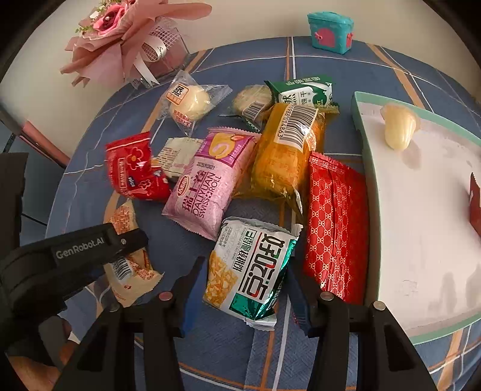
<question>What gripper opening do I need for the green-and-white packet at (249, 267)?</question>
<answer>4.8 cm.</answer>
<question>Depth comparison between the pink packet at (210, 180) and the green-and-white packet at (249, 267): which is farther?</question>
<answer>The pink packet.</answer>
